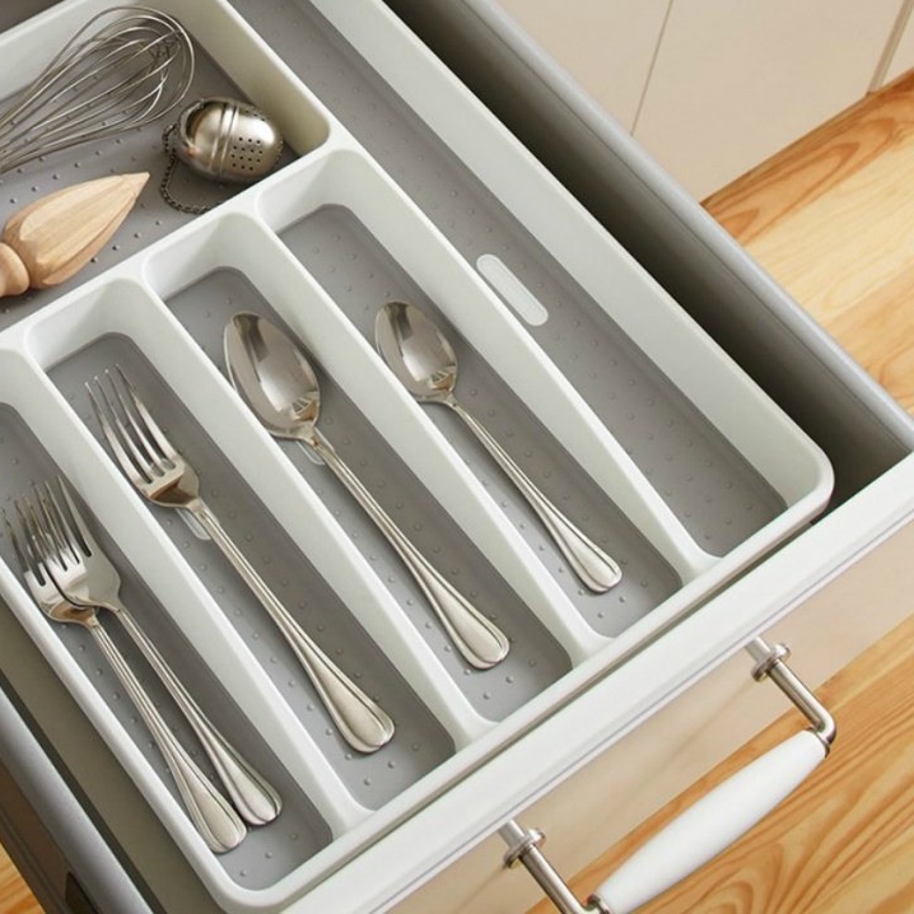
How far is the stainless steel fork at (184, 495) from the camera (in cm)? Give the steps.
Endpoints: (91, 378), (380, 750)
Real span ≈ 23.5 cm
Apparent span = √((380 - 91)² + (750 - 378)²) = 471 px
Focal length ≈ 1680 px
Depth = focal length · real span / apparent span = 1680 · 23.5 / 471 = 83.8 cm
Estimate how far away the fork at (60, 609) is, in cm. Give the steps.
Endpoints: (4, 521), (236, 850)
Real span ≈ 18.5 cm
Apparent span = √((236 - 4)² + (850 - 521)²) = 403 px
Depth = focal length · real span / apparent span = 1680 · 18.5 / 403 = 77.1 cm
